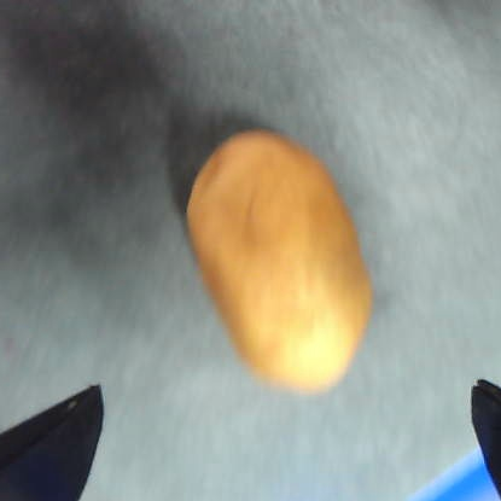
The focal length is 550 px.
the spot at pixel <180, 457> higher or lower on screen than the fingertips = Lower
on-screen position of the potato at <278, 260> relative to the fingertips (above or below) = Above
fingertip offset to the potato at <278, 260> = Left: 0.003 m, up: 0.020 m and forward: 0.052 m
